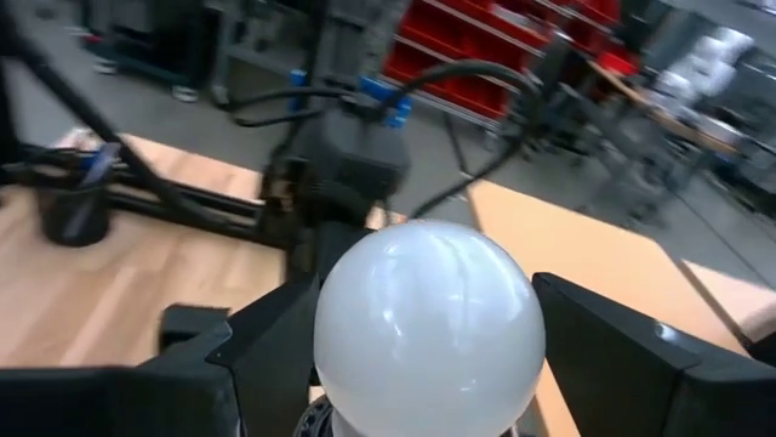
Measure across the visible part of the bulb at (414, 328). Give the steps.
Real span ≈ 5.3 cm
Edge pixels: (315, 328), (542, 328)
Span in the image = 542 - 315 = 227 px
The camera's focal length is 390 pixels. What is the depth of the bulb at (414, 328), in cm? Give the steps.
Depth = focal length * real span / span in the image = 390 * 5.3 / 227 = 9.1 cm
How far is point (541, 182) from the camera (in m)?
2.967
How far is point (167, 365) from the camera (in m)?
0.058
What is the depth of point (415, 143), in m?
2.728
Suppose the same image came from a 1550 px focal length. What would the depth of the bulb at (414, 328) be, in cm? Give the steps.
Depth = focal length * real span / span in the image = 1550 * 5.3 / 227 = 36.2 cm
